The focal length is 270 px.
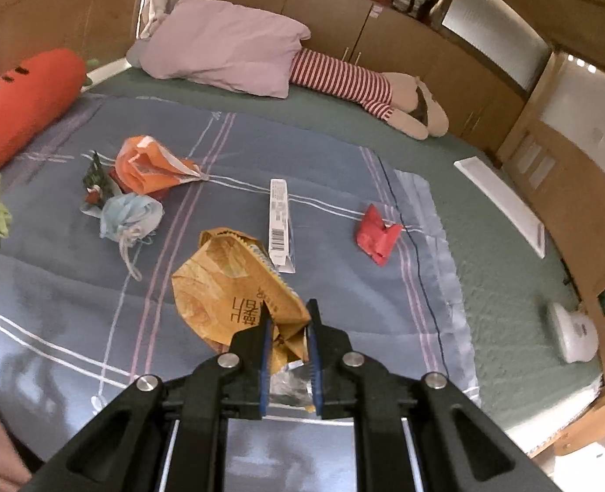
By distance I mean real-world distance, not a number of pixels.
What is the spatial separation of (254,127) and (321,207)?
26.4cm

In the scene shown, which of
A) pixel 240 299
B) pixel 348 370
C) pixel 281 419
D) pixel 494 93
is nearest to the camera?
pixel 348 370

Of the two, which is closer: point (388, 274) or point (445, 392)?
point (445, 392)

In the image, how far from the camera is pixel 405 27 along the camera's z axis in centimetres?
89.8

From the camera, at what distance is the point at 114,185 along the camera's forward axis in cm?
29.1

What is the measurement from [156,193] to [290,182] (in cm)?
22.0

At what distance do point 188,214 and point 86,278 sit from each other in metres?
0.162

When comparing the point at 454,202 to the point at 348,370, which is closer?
the point at 348,370

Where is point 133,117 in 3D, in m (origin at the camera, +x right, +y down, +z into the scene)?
(-0.362, -0.277, 0.448)

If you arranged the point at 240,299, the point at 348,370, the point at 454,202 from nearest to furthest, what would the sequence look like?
1. the point at 348,370
2. the point at 240,299
3. the point at 454,202

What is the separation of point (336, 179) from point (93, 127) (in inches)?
20.41

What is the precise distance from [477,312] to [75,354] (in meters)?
0.577

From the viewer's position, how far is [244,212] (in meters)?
0.372

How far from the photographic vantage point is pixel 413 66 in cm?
103.9

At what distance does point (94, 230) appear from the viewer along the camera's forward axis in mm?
269

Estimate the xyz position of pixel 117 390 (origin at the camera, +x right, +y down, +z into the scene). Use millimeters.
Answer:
(-169, 135, 178)

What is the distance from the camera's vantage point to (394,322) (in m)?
0.330

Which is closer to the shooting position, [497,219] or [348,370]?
[348,370]

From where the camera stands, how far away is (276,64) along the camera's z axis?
715 mm

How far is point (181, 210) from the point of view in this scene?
33.7cm

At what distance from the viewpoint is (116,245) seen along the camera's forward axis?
27.0 centimetres

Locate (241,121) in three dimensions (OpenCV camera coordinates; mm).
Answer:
(-136, -280, 549)

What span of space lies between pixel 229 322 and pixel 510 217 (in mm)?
1012
